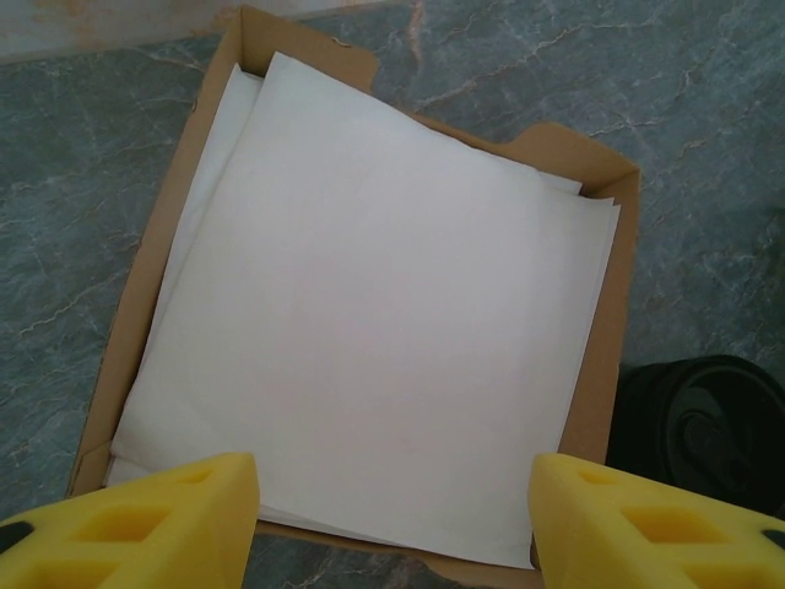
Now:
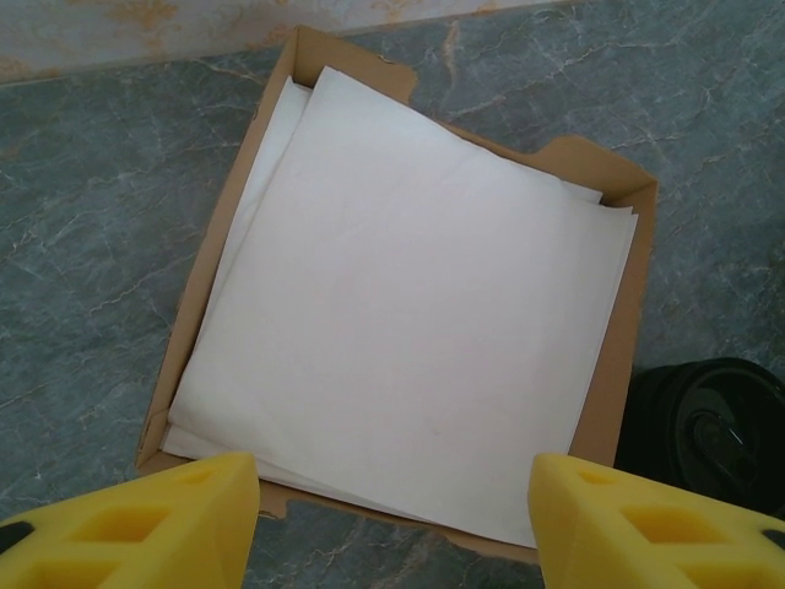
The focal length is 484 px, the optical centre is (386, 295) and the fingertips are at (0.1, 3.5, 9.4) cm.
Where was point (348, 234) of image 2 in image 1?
[309, 238]
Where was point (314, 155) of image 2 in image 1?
[268, 150]
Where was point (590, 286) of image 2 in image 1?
[572, 283]
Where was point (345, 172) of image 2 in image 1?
[303, 169]
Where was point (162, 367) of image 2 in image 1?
[96, 394]
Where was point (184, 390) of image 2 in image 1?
[129, 418]
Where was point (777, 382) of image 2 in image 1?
[766, 376]
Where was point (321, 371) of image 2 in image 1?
[283, 388]
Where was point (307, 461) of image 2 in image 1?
[271, 490]
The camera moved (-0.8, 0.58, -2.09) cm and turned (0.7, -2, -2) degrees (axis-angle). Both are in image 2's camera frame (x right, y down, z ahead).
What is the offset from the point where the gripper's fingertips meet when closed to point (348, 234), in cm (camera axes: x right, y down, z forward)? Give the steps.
Same point in image 1: (309, 238)
Lens distortion: small
With the camera's turn undone = (309, 238) rotated by (-0.7, 2, 2) degrees = (328, 242)
Parallax in x = 328 - 348 = -20 px
Pixels from centre = 328 - 386 = -58 px
Depth = (focal length * move right - pixels from centre * move ahead) / parallax = (484 * (-0.8) - (-58) * (-2.09)) / (-20) = (-387.2 - 121.22) / (-20) = -508.42 / (-20) = 25.4 cm
Right of the camera = (x - centre x) * depth / focal length = (348 - 386) * 25.4 / 484 = -2.0 cm
Down from the camera = (y - centre y) * depth / focal length = (234 - 295) * 25.4 / 484 = -3.2 cm
From the fingertips = (right, down, depth) - fingertips = (-2.0, -3.2, 25.4) - (0.1, 3.5, 9.4) = (-2.1, -6.7, 16.0) cm
Would the fingertips close on that exact spot? no
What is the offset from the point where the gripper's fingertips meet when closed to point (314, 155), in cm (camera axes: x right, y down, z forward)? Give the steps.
Same point in image 1: (268, 150)
Lens distortion: small
With the camera's turn undone = (268, 150) rotated by (-0.7, 2, 2) degrees = (291, 154)
Parallax in x = 291 - 314 = -23 px
Pixels from centre = 291 - 386 = -95 px
Depth = (focal length * move right - pixels from centre * move ahead) / parallax = (484 * (-0.8) - (-95) * (-2.09)) / (-23) = (-387.2 - 198.55) / (-23) = -585.75 / (-23) = 25.5 cm
Right of the camera = (x - centre x) * depth / focal length = (314 - 386) * 25.5 / 484 = -3.8 cm
Down from the camera = (y - centre y) * depth / focal length = (155 - 295) * 25.5 / 484 = -7.4 cm
From the fingertips = (right, down, depth) - fingertips = (-3.8, -7.4, 25.5) - (0.1, 3.5, 9.4) = (-3.9, -10.9, 16.1) cm
Would the fingertips close on that exact spot? no
